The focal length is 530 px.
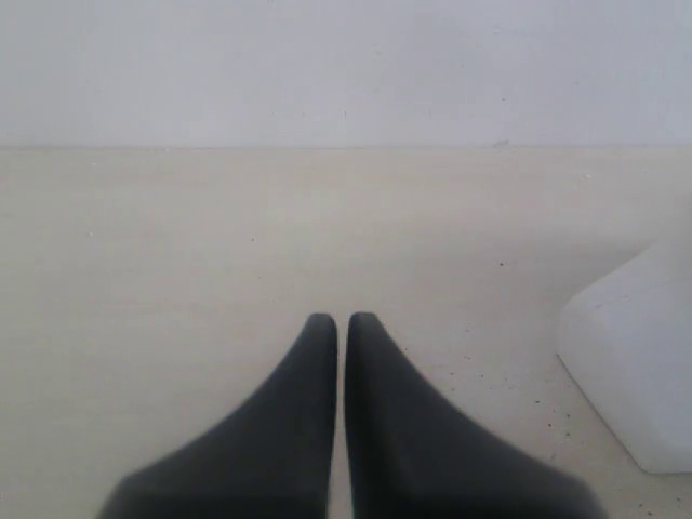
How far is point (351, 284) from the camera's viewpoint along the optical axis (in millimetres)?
476

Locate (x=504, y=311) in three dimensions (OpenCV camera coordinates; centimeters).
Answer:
(13.7, 6.4, 45.3)

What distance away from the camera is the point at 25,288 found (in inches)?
17.79

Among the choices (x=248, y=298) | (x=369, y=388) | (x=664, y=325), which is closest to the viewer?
(x=369, y=388)

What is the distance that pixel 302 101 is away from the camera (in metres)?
0.703

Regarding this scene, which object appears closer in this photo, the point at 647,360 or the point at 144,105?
the point at 647,360

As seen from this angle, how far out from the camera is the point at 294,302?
45.1 cm

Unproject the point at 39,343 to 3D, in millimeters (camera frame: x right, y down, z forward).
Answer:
(-224, 79, 398)

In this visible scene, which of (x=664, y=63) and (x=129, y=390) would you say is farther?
(x=664, y=63)

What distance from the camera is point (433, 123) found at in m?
0.747

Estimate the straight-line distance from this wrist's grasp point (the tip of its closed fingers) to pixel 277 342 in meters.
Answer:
0.298

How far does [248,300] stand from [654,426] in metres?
0.302

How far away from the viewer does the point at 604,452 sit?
0.338 metres

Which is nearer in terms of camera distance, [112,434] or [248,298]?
[112,434]

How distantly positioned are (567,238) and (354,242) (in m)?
0.227

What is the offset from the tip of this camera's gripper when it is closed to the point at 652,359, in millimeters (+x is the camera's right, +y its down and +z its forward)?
(184, 42, 204)

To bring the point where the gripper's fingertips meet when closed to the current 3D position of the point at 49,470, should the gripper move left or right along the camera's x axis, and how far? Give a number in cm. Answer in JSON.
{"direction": "left", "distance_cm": 17.2}

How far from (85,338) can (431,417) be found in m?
0.392

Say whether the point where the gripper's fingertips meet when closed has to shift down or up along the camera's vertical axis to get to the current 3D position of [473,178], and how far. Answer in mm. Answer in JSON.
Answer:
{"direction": "up", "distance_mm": 106}

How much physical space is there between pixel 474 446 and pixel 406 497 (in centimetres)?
1.8

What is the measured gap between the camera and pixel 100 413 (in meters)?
0.348

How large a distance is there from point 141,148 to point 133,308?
34.7 centimetres

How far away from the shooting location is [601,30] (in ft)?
2.290

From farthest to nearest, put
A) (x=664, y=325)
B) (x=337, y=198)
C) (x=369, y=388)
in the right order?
(x=337, y=198) → (x=664, y=325) → (x=369, y=388)

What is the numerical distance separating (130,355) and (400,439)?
369mm

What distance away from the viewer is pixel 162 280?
0.469 metres

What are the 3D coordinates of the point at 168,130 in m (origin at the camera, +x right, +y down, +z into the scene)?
(-0.229, -0.139, 0.700)
